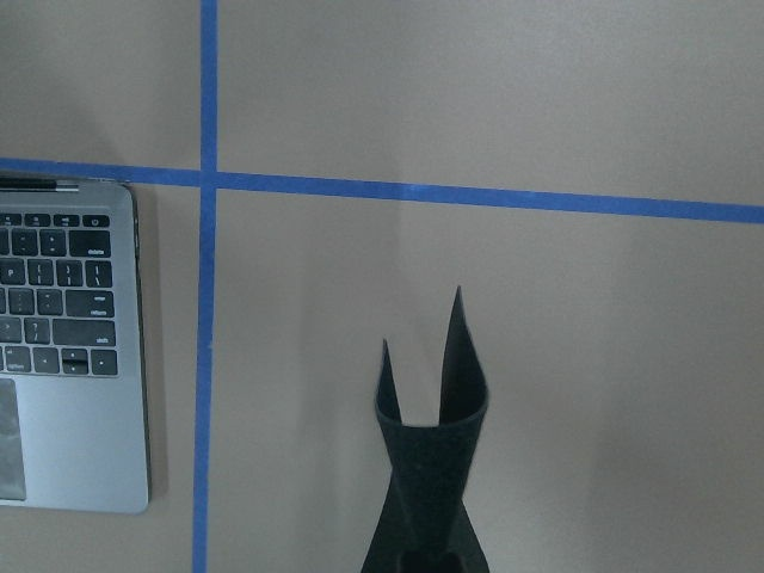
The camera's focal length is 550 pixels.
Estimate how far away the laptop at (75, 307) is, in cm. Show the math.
True span ≈ 21.8 cm
Edges: (75, 180), (75, 509)
Span in the image = 509 - 180 = 329 px
Distance from the camera = focal length · true span / span in the image = 550 · 21.8 / 329 = 36.4 cm
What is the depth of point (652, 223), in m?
0.317
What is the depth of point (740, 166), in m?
0.308
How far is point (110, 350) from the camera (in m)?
0.348
